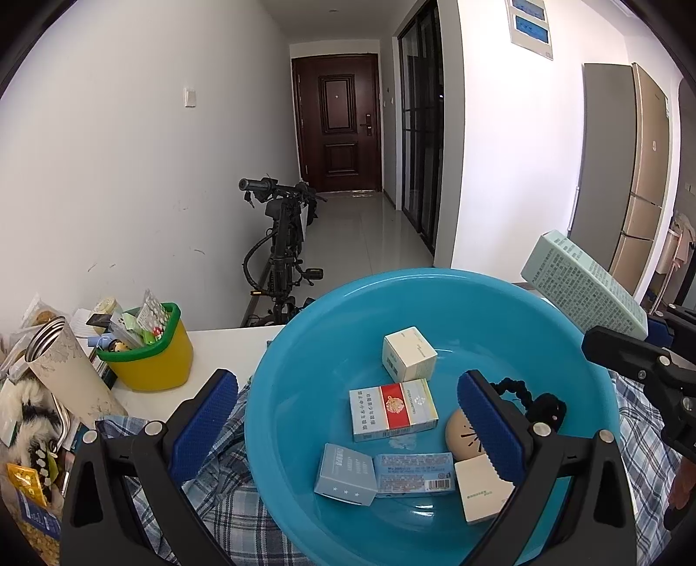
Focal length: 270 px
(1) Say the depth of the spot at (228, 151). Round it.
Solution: 1.2 m
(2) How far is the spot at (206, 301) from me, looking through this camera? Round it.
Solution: 1.1 m
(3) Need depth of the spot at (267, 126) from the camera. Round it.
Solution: 1.9 m
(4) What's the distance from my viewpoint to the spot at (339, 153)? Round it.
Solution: 3.6 m
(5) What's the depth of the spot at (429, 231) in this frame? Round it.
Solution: 2.3 m
